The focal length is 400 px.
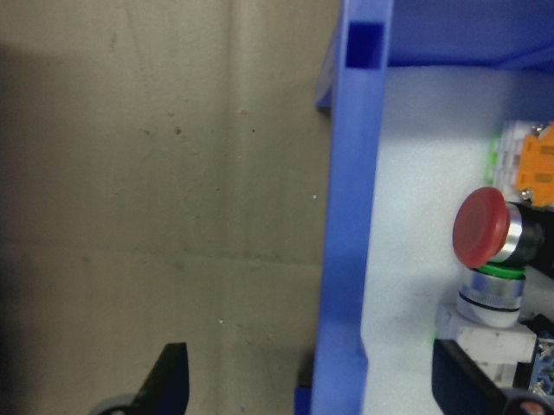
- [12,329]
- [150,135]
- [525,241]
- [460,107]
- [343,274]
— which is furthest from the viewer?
[12,329]

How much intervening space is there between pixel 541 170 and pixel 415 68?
77mm

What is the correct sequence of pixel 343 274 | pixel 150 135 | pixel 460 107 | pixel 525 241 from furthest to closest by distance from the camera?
pixel 150 135 → pixel 460 107 → pixel 525 241 → pixel 343 274

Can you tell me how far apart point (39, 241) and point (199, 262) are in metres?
0.102

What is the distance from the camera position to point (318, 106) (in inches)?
9.00

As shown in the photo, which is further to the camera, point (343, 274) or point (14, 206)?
point (14, 206)

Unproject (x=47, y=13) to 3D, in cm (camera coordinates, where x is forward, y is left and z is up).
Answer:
(22.7, 13.3, 11.1)

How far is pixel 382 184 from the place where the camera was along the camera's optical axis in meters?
0.217

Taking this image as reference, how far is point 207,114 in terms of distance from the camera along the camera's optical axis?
0.765 feet

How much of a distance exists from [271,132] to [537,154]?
133mm

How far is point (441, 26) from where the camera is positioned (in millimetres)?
140

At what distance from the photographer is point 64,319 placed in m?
0.260

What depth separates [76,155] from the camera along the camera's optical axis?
0.790 feet

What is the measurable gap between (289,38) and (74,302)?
0.211m

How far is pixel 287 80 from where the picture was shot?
8.96 inches

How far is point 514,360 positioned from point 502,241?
62 mm

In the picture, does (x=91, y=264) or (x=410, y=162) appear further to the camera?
(x=91, y=264)

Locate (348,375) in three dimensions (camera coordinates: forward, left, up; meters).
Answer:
(0.115, -0.019, -0.048)

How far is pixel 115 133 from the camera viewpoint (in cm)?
23.7

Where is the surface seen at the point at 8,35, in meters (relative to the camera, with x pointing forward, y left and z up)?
(0.230, 0.158, 0.099)

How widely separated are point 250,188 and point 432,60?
0.118m

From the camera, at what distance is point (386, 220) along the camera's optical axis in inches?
8.71

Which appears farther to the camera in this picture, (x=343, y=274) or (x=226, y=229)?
(x=226, y=229)
